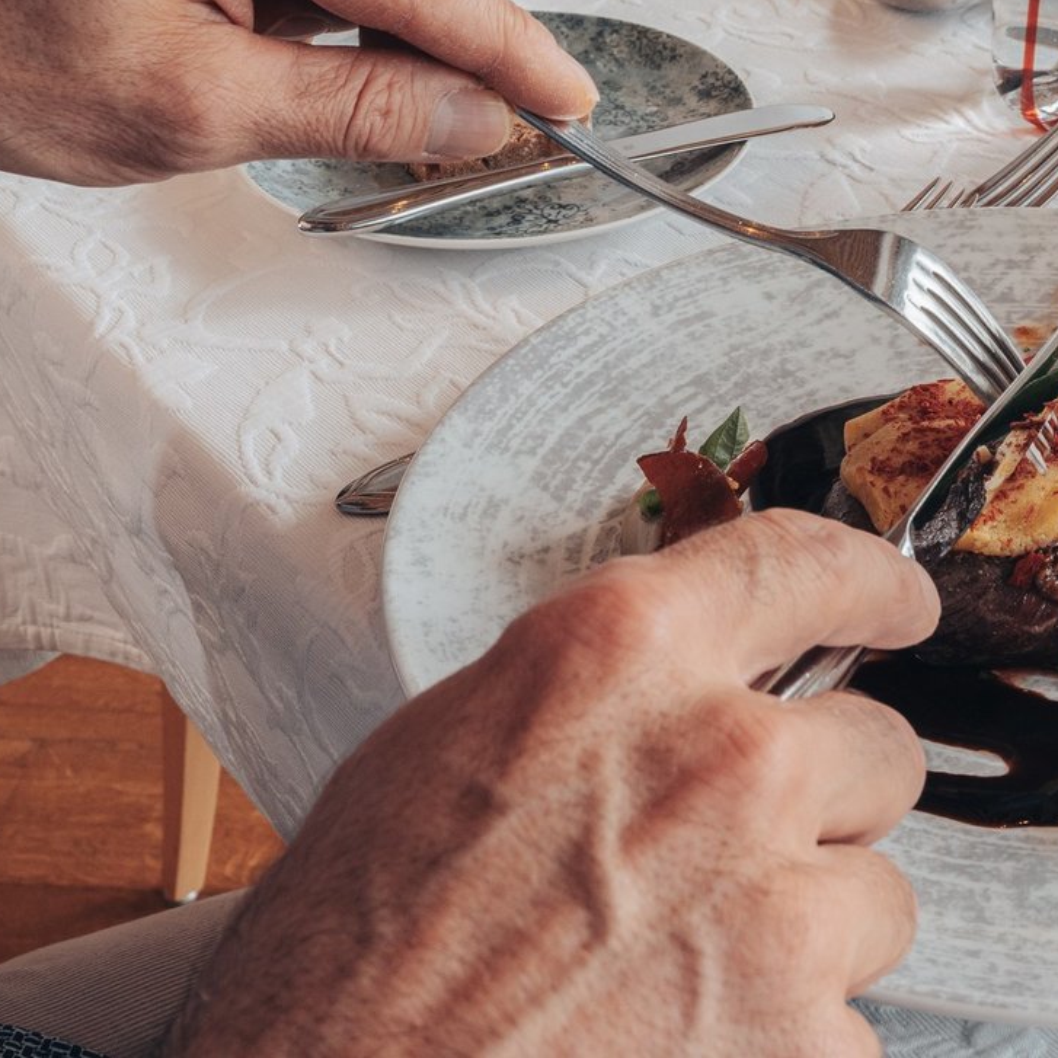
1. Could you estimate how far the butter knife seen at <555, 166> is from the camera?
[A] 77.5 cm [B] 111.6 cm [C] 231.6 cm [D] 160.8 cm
A
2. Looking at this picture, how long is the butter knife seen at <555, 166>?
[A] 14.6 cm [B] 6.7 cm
A
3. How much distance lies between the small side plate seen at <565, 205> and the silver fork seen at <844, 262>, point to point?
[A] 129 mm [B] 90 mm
A
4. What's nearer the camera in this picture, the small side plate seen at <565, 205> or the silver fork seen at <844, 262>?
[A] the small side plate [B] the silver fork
B
